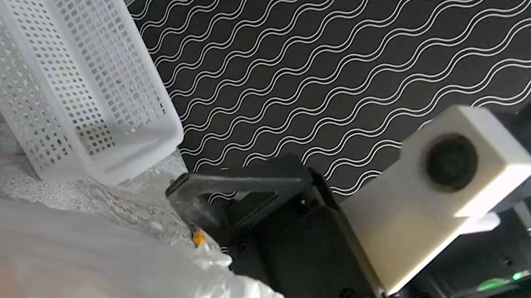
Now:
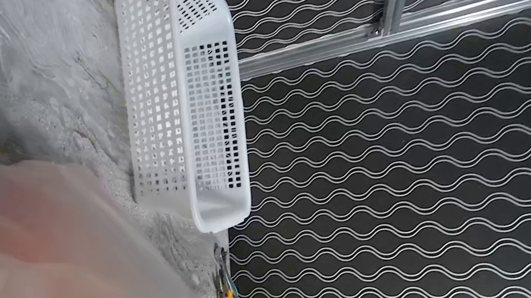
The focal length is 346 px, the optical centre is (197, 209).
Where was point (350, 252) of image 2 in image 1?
[310, 132]
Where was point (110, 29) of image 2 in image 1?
out of view
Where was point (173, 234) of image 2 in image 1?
[109, 193]
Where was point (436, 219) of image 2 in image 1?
[386, 61]
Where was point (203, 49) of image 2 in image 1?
out of view
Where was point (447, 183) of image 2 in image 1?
[388, 15]
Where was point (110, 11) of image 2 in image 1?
out of view
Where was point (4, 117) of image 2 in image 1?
out of view
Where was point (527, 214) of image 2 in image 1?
[480, 14]
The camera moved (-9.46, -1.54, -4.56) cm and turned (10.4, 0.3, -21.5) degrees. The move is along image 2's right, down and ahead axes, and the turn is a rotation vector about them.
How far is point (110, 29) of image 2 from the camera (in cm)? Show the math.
Same point in image 1: out of view, so can't triangulate
Depth by eye ≈ 44.4 cm
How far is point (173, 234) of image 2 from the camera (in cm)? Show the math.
Same point in image 1: (109, 193)
Lens distortion: small
With the camera's turn undone = (109, 193) rotated by (-10.4, -0.3, 21.5) degrees = (107, 223)
Parallax in x = 107 - 173 = -66 px
Pixels from centre = 107 - 197 = -90 px
Depth = (focal length · move right - pixels from centre · move ahead) / parallax = (346 · (-9.46) - (-90) · (-4.56)) / (-66) = (-3273.16 - 410.4) / (-66) = -3683.56 / (-66) = 55.8 cm
